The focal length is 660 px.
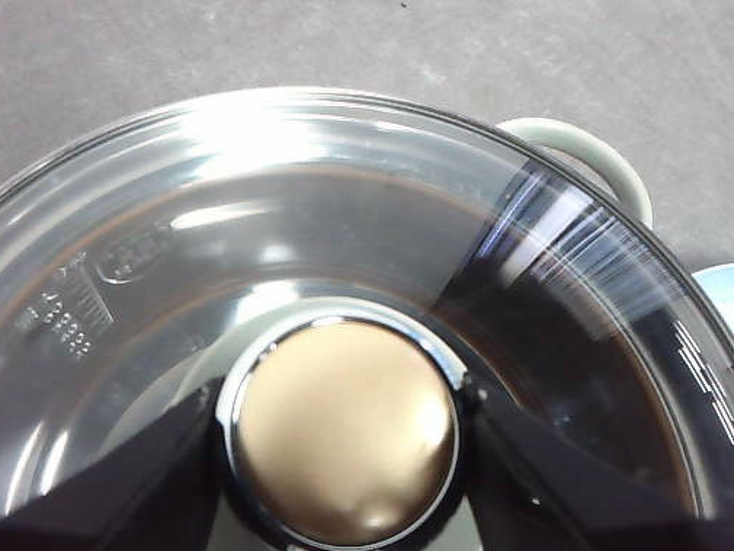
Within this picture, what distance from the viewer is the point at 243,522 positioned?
110 millimetres

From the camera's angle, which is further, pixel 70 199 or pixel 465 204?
pixel 465 204

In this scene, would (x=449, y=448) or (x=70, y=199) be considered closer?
(x=449, y=448)

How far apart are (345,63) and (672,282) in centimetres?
27.2

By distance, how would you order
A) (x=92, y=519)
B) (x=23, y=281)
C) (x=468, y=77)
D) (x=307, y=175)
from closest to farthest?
(x=92, y=519) < (x=23, y=281) < (x=307, y=175) < (x=468, y=77)

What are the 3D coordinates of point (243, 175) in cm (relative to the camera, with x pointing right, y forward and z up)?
(-3.5, 18.7, 2.9)

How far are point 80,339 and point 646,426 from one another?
15.9cm

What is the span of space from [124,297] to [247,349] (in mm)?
86

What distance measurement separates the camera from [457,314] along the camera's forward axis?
0.20 metres

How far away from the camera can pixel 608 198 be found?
186 mm

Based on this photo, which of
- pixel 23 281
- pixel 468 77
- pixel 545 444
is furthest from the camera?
pixel 468 77

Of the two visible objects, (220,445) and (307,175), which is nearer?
(220,445)

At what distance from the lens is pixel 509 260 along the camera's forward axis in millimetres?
194

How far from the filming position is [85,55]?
379 mm

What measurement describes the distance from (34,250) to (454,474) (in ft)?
0.41

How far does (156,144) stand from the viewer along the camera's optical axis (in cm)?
17.7

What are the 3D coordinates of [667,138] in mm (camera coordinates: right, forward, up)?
(181, 405, 82)

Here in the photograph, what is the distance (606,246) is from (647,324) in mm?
24

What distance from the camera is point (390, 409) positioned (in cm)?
10.9

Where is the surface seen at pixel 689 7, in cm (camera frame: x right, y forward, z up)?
(21.8, 45.5, 18.2)

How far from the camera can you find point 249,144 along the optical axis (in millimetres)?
184

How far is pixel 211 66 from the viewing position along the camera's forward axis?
0.39 metres

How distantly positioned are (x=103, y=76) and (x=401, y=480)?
34.5 cm
